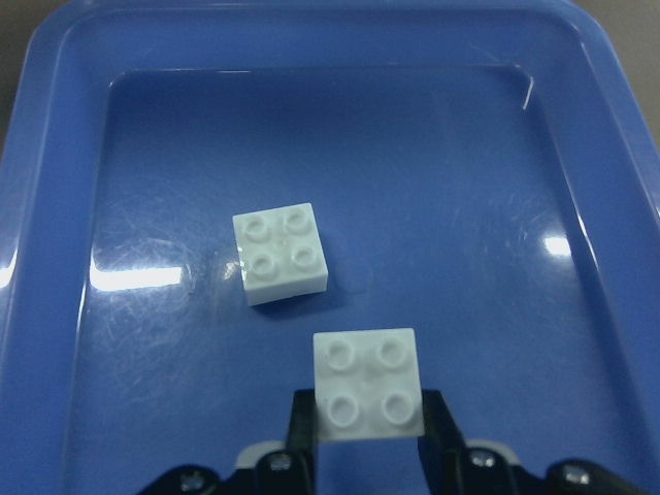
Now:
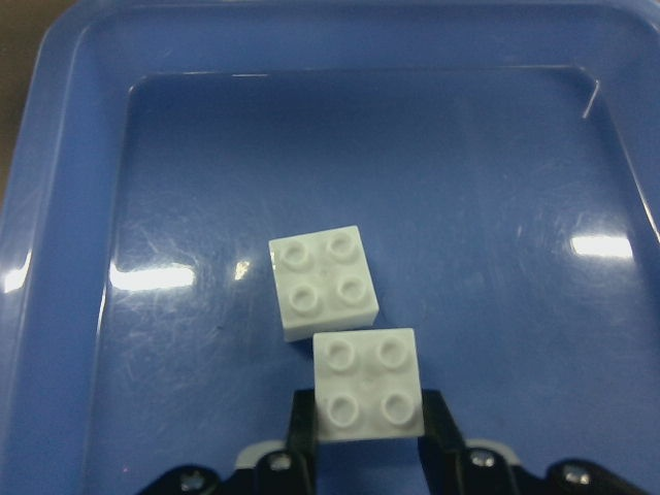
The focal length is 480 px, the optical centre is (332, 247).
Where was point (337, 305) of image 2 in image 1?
[292, 270]
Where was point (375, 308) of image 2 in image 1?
[325, 273]
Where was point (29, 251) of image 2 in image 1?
[20, 223]
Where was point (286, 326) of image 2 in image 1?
[247, 289]
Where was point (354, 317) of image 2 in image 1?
[306, 280]
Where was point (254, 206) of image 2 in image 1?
[222, 188]
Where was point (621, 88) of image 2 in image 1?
[551, 84]
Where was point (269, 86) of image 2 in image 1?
[237, 82]
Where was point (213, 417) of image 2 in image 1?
[184, 369]
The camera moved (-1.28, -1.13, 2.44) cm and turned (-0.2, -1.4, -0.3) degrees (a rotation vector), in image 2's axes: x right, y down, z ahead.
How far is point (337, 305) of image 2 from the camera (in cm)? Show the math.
Same point in image 1: (292, 270)
Lens distortion: small
Corrected for the turn = (292, 270) rotated by (0.2, 1.4, 0.3) degrees = (304, 268)
Disparity in y = 268 - 305 = -37 px
Pixels from centre = 268 - 247 = 21 px
Depth = (focal length * move down - pixels from centre * move ahead) / disparity = (480 * (-1.13) - 21 * 2.44) / (-37) = (-542.4 - 51.24) / (-37) = -593.64 / (-37) = 16.0 cm
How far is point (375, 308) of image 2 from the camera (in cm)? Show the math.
Same point in image 1: (325, 273)
Lens distortion: small
Corrected for the turn = (325, 273) rotated by (0.2, 1.4, 0.3) degrees = (337, 271)
Disparity in x = 337 - 375 = -38 px
Pixels from centre = 337 - 332 = 5 px
Depth = (focal length * move right - pixels from centre * move ahead) / disparity = (480 * (-1.28) - 5 * 2.44) / (-38) = (-614.4 - 12.2) / (-38) = -626.6 / (-38) = 16.5 cm
